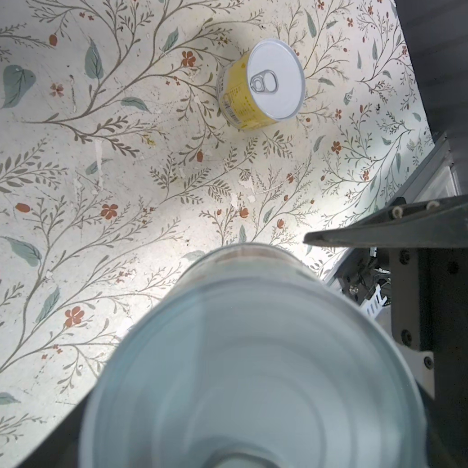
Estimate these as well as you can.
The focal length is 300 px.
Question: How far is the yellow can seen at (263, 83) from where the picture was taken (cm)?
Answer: 29.4 centimeters

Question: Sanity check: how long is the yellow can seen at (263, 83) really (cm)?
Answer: 9.4 centimeters

